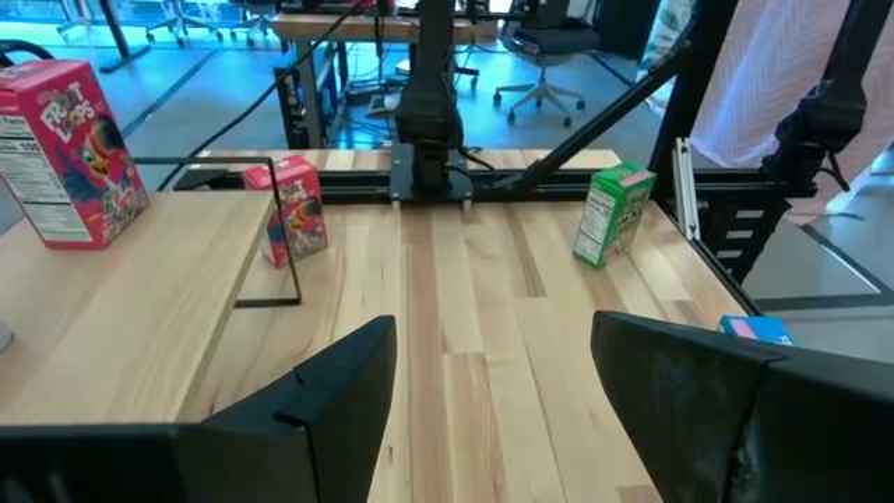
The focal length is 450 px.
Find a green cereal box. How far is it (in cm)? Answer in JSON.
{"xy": [619, 183], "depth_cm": 52.8}
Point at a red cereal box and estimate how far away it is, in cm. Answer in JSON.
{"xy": [296, 172], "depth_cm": 51.6}
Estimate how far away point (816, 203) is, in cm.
267.3
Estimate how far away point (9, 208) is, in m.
2.15
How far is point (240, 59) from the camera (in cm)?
424.3
